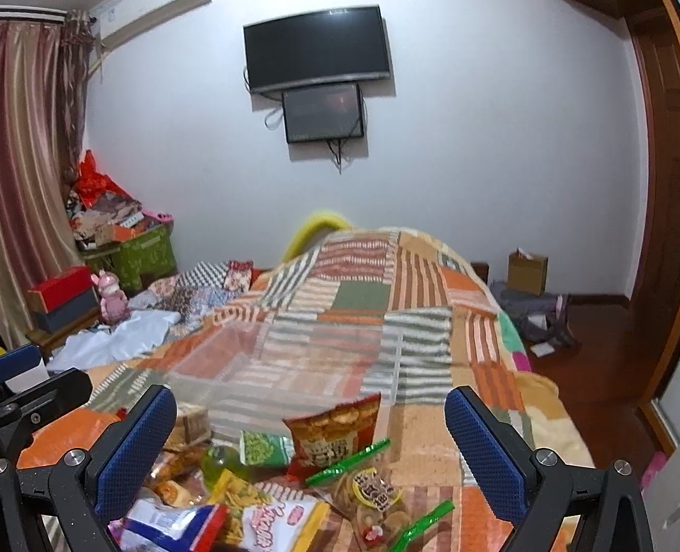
What is the Euclidean distance between pixel (106, 356) and the orange chip bag at (335, 434)? Tell me briefly. (Use null if it's out of view.) My estimate is 79.0 cm.
